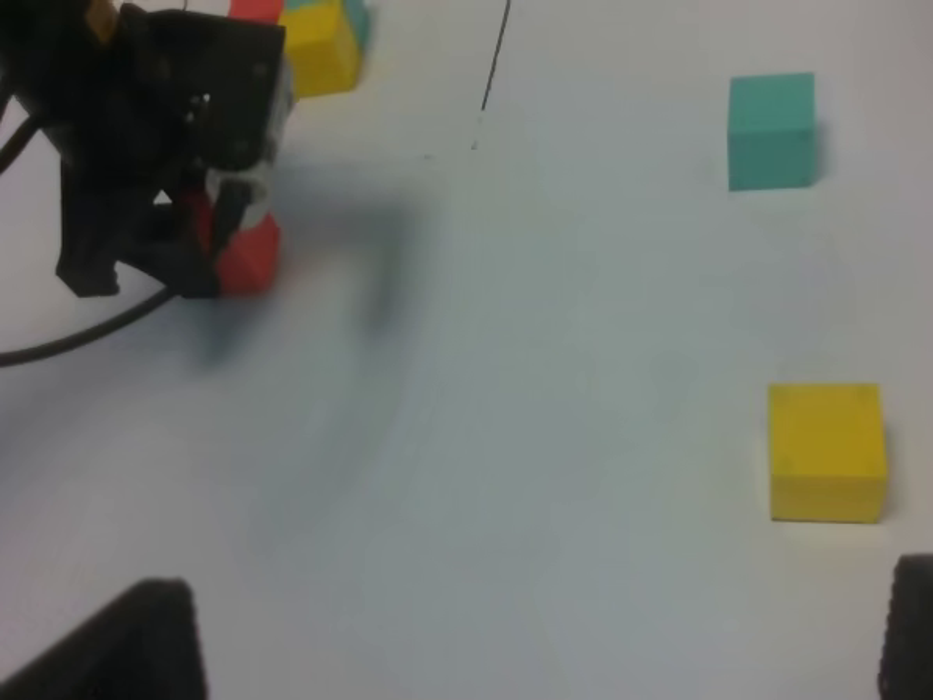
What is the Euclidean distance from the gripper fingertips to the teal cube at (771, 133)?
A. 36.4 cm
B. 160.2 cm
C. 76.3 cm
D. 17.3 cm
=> A.
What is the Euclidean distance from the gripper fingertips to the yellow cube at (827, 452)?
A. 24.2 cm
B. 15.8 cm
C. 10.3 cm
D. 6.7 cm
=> A.
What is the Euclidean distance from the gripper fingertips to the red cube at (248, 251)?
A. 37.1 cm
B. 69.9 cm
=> A.
